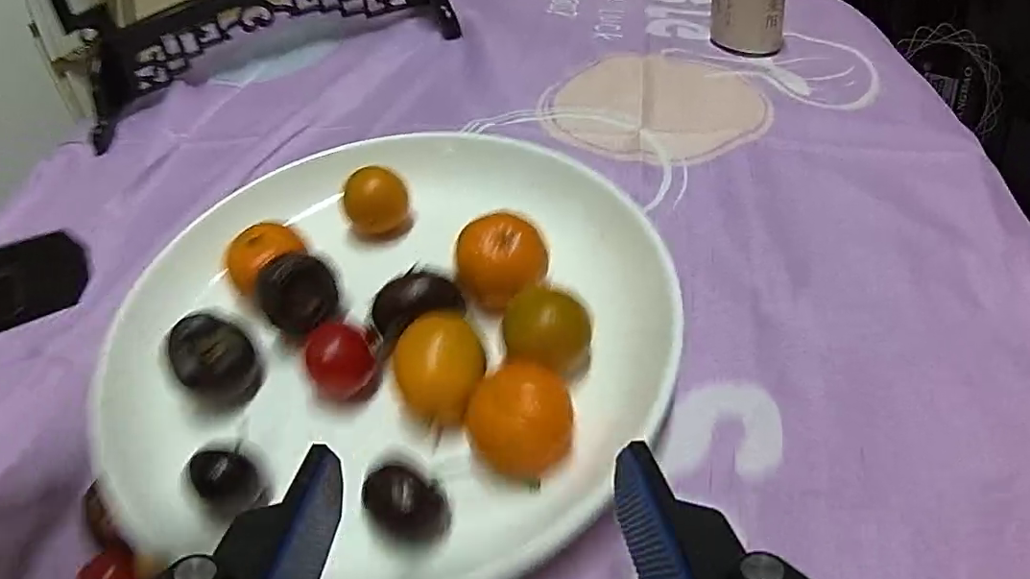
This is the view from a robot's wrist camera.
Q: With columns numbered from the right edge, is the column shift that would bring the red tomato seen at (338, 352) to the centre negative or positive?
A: Negative
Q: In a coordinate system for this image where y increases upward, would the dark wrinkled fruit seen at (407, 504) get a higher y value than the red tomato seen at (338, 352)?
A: No
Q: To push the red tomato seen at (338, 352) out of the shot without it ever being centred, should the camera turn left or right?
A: Right
